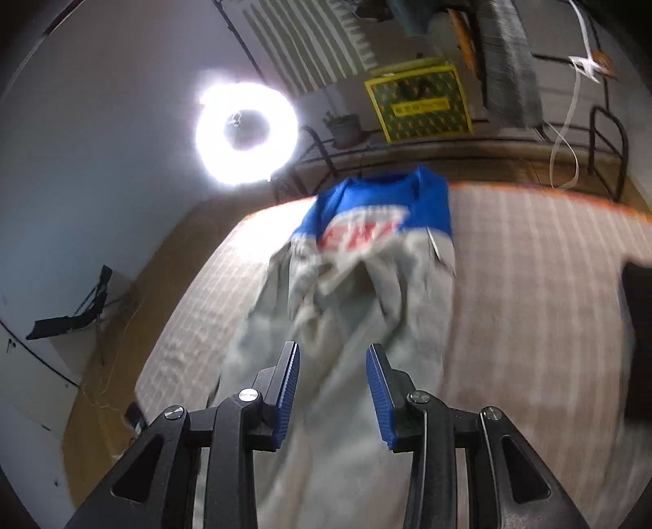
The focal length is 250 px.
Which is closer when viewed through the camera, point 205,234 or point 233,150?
point 233,150

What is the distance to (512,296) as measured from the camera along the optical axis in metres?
0.236

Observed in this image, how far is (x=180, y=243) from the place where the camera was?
2017 mm

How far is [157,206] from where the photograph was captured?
222.0 centimetres

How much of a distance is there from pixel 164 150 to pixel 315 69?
227.5cm

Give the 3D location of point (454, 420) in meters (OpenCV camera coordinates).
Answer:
(0.043, 0.046, 0.068)

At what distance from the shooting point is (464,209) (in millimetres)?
362

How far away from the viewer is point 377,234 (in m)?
0.383

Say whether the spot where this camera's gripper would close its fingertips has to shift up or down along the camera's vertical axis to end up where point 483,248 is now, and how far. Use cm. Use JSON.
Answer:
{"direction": "up", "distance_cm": 8.5}

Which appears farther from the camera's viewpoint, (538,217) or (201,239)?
(201,239)

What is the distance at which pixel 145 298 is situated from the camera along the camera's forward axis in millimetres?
1692

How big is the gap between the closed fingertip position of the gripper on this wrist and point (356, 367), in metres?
0.154

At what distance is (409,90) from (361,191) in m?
0.532

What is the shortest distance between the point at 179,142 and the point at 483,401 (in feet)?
9.866

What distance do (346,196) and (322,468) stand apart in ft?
1.559

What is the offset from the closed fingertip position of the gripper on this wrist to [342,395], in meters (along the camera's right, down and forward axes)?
(0.016, 0.083, 0.124)

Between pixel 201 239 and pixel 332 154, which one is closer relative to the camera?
pixel 332 154

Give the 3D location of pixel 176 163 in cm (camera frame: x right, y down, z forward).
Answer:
(-167.7, -134.3, 220.8)

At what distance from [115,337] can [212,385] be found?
211.8cm

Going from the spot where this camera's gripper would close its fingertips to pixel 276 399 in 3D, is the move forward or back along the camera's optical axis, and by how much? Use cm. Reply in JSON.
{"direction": "back", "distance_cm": 4.8}

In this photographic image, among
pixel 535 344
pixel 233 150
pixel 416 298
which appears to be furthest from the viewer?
pixel 233 150

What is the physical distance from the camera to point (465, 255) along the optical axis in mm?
301

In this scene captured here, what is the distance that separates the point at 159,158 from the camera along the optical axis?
2.040m

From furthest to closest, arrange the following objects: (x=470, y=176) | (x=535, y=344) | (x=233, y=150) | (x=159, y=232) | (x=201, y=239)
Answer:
1. (x=159, y=232)
2. (x=201, y=239)
3. (x=470, y=176)
4. (x=233, y=150)
5. (x=535, y=344)

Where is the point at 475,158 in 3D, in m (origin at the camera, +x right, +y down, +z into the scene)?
(0.699, -0.595, 0.933)

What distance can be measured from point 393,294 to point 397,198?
211 mm

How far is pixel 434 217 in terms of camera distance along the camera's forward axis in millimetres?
332
